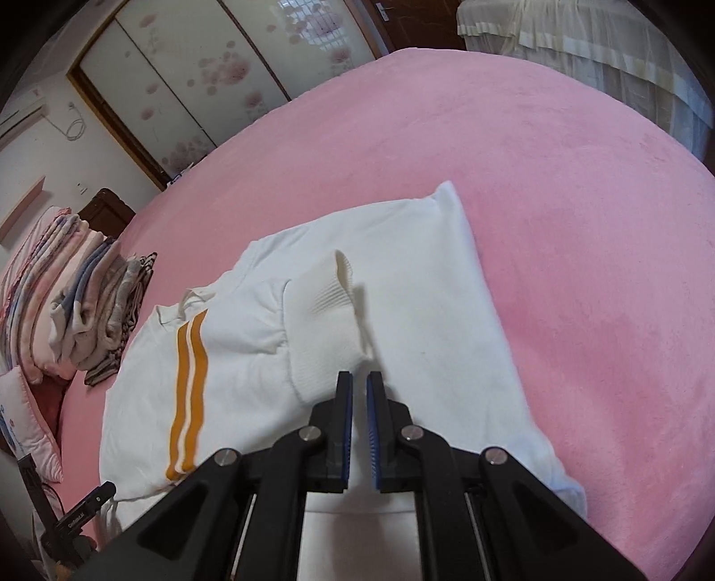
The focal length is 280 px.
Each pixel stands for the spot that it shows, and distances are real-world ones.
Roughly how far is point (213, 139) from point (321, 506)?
7.811 ft

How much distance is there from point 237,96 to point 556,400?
2262mm

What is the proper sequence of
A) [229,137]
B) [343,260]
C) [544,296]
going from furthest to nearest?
[229,137] → [343,260] → [544,296]

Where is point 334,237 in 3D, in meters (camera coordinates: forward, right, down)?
(0.204, -0.018, -0.054)

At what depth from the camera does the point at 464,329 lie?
0.124 meters

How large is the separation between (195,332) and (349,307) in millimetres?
144

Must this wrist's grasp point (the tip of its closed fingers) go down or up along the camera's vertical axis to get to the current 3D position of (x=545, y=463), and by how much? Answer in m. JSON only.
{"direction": "down", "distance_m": 0.026}

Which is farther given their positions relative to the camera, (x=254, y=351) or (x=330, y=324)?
(x=254, y=351)

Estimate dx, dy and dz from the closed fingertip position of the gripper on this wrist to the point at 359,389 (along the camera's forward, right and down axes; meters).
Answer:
(0.001, 0.000, 0.003)

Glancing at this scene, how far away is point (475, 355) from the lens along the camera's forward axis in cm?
11.6

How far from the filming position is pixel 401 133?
0.271 m

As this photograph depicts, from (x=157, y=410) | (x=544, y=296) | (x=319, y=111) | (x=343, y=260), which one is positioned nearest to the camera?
(x=544, y=296)

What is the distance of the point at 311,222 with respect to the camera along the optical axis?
0.766 ft

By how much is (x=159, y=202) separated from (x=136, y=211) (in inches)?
29.19

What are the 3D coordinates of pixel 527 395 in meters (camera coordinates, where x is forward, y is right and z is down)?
(0.101, 0.076, 0.039)

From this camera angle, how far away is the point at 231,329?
0.174 m

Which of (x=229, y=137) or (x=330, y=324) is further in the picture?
(x=229, y=137)

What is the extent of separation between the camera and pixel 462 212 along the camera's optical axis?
15.7 cm

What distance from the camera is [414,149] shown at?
0.780 ft

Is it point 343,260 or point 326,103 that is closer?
point 343,260

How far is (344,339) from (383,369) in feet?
0.081

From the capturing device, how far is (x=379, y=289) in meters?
0.159

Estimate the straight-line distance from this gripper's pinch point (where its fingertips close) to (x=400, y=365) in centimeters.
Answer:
2.1

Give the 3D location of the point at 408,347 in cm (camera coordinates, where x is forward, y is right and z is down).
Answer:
(13.3, 2.5, 1.9)

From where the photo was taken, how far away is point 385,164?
0.242 metres

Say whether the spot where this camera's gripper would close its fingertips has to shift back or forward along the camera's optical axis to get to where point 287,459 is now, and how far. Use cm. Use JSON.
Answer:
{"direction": "back", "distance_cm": 6.3}

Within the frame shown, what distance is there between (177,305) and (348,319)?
0.250m
